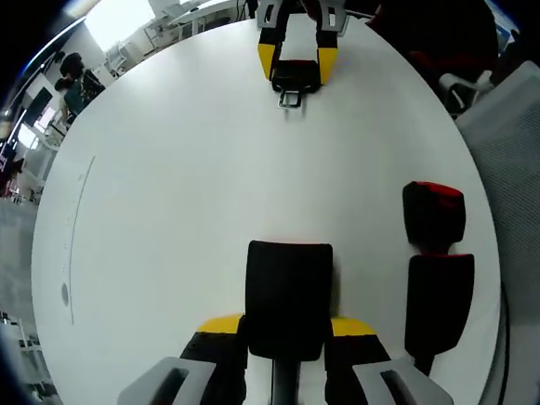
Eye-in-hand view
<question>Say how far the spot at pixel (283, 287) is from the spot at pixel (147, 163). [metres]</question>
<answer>0.21 m</answer>
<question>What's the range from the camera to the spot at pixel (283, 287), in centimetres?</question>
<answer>10 cm</answer>
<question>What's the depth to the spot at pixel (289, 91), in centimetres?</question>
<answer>19 cm</answer>
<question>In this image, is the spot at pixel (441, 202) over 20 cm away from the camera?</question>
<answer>no</answer>
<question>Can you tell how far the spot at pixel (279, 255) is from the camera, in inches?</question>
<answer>4 in</answer>
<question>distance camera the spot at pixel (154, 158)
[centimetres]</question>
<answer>20 cm</answer>
